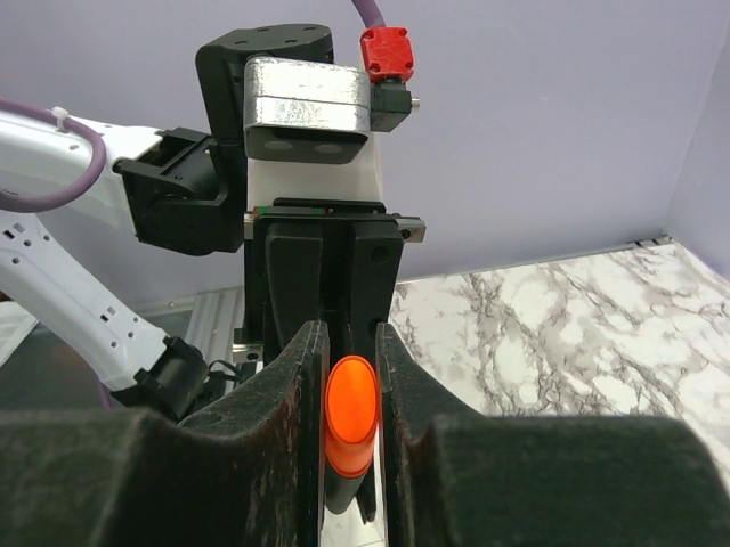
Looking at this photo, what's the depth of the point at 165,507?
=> approx. 1.4 in
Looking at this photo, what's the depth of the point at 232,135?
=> approx. 9.1 in
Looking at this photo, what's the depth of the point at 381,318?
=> approx. 7.5 in
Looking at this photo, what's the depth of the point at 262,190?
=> approx. 7.2 in
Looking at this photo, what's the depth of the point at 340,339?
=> approx. 7.5 in
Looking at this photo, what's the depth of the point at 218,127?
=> approx. 9.1 in
